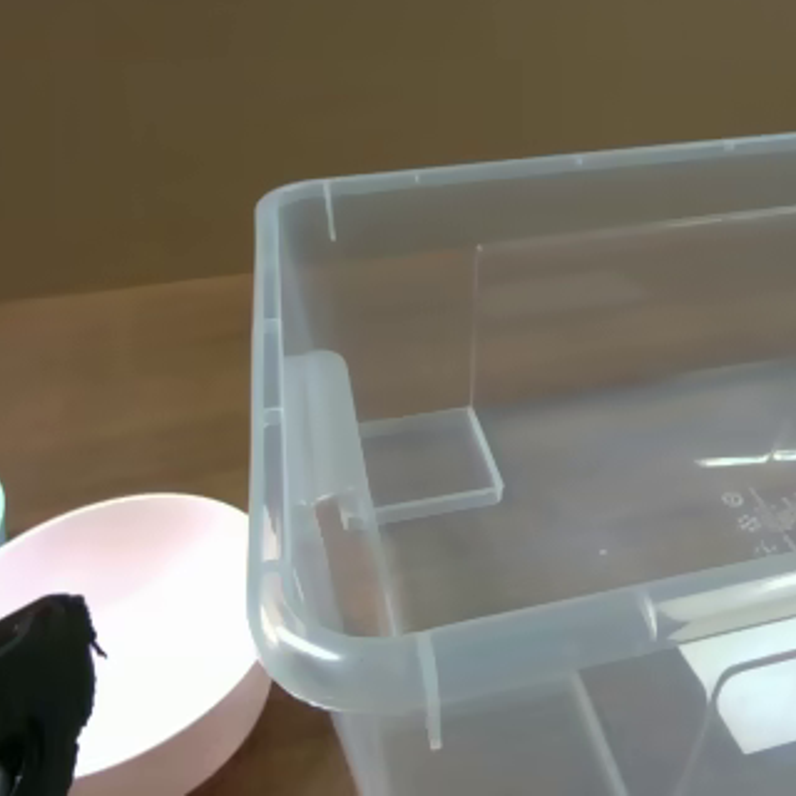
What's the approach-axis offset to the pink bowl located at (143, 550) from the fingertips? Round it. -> 17cm along the approach axis.
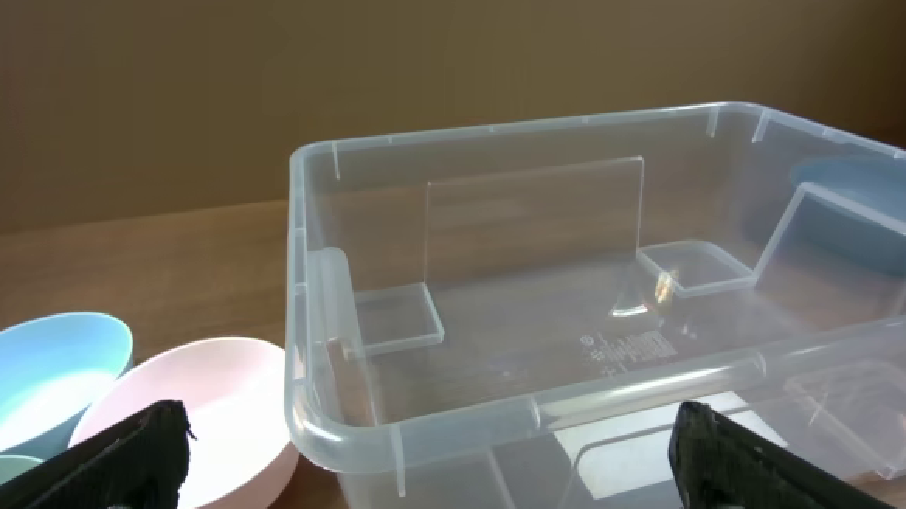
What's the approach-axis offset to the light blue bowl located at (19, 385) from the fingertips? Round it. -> 19cm along the approach axis.
